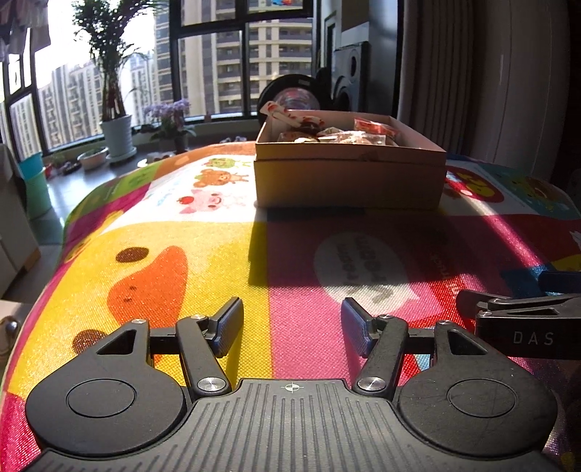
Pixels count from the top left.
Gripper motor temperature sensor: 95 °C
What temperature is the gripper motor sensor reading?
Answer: The gripper motor temperature sensor reads 95 °C.
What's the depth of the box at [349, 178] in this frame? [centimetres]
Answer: roughly 25.2 cm
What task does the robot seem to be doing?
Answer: It seems to be reaching towards a box of wrapped items on a table, perhaps to pick one out.
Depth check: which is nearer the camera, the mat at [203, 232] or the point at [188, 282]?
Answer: the point at [188, 282]
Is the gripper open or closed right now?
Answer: The gripper is open, with a gap between its two fingers.
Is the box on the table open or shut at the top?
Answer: Open at the top
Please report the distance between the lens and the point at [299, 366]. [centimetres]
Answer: roughly 13.4 cm
